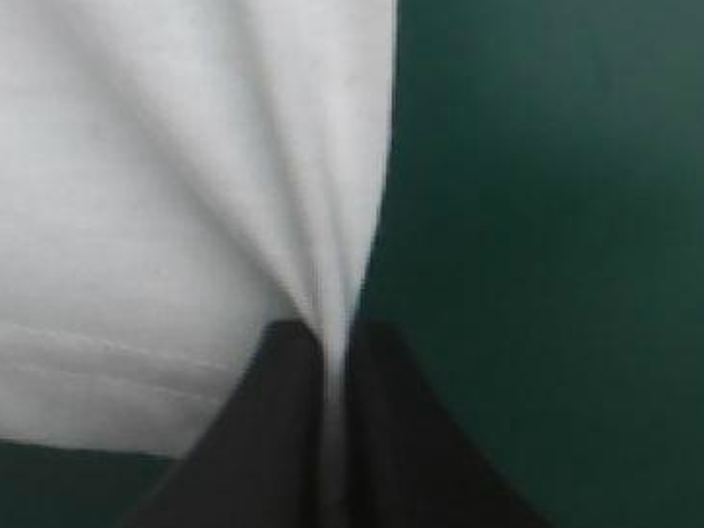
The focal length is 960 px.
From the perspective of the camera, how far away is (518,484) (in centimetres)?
18.2

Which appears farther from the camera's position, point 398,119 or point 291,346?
point 398,119

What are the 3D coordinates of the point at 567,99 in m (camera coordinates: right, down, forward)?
(0.036, -0.028, 0.161)

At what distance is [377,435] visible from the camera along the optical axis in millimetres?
93

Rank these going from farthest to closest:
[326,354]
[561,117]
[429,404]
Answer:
[561,117]
[326,354]
[429,404]

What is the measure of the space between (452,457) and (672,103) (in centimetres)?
9.4

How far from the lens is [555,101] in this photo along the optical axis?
0.161 metres

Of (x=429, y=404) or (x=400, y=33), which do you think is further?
(x=400, y=33)

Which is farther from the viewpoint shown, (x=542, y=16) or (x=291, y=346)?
(x=542, y=16)

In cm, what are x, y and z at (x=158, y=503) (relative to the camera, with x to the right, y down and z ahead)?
(-1.6, 1.9, 8.1)

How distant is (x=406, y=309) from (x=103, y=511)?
6.7 cm

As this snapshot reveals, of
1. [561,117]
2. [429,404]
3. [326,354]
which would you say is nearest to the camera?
[429,404]

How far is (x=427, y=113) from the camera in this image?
162 millimetres

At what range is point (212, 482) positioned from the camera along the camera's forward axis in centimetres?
8.4

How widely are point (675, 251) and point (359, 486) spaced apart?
3.57 inches

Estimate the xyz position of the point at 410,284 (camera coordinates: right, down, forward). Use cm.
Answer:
(1.0, 0.3, 17.1)

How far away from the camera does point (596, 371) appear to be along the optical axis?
0.174 meters

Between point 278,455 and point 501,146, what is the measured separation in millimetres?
89

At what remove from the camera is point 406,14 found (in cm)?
15.8

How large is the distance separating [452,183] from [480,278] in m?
0.018

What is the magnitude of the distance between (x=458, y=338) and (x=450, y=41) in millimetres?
53

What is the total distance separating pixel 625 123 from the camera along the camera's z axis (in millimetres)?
161

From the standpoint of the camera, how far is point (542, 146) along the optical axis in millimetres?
163
